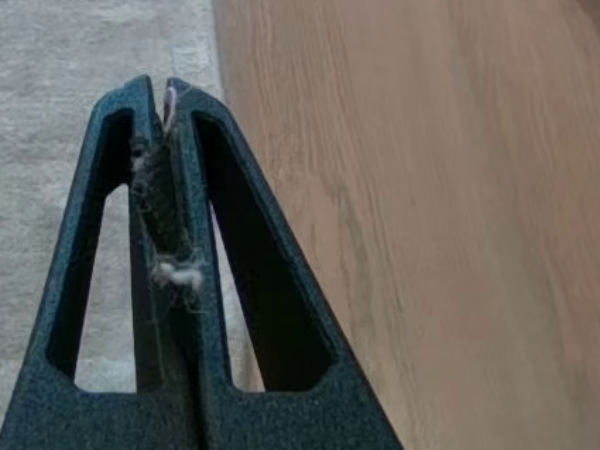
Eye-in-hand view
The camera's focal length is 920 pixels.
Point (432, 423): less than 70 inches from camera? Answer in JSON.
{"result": true}
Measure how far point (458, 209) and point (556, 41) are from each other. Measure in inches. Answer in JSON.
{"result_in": 11.0}
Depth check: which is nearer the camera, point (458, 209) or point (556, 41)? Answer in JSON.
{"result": "point (458, 209)"}
